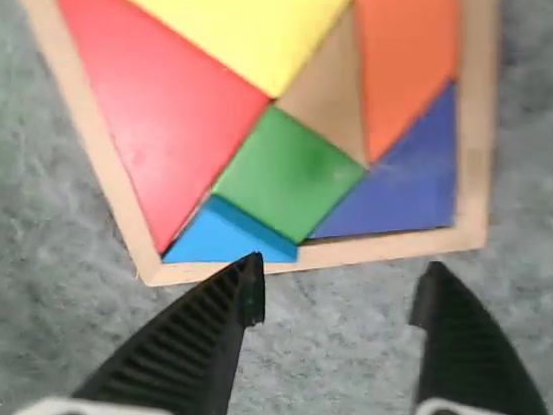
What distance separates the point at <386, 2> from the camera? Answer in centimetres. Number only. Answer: 12.5
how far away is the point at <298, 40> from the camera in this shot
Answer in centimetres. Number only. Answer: 13.0
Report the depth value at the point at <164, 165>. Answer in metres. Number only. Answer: 0.155
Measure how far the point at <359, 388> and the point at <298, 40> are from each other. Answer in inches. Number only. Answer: 6.3
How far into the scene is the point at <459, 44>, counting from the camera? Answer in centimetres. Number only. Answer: 13.0
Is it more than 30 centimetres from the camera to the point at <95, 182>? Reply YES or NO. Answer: NO.
